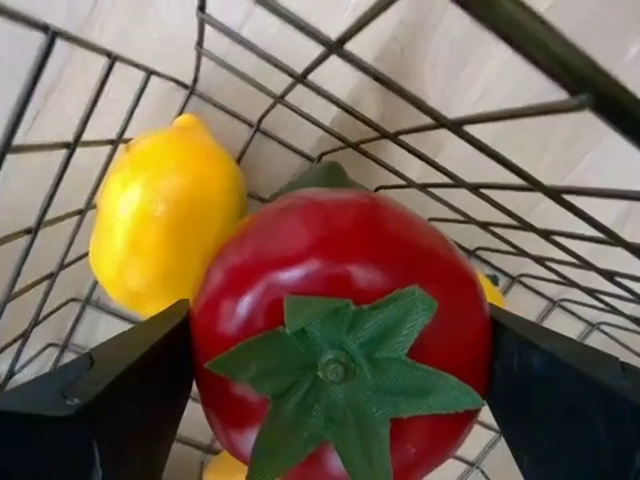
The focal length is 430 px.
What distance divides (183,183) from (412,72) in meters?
0.103

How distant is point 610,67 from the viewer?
191 mm

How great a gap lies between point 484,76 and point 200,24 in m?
0.114

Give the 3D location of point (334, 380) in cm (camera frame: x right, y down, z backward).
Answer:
(0.2, 2.5, -7.6)

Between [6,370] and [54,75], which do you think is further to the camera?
[6,370]

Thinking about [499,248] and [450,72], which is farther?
[499,248]

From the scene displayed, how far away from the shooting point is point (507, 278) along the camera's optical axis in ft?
0.721

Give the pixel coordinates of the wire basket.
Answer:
(51,174)

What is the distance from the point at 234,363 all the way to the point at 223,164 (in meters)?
0.082

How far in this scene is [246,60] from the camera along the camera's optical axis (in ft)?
0.532

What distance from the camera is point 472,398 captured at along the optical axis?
0.257 feet

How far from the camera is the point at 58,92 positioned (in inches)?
6.03

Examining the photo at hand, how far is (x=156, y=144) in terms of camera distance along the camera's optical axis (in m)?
0.131

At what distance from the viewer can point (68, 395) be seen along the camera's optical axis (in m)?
0.058

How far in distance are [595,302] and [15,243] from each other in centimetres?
27.9

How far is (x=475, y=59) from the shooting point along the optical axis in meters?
0.179

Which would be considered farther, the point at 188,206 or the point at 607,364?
the point at 188,206

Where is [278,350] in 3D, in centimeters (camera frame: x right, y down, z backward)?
(-0.8, 2.0, -7.7)
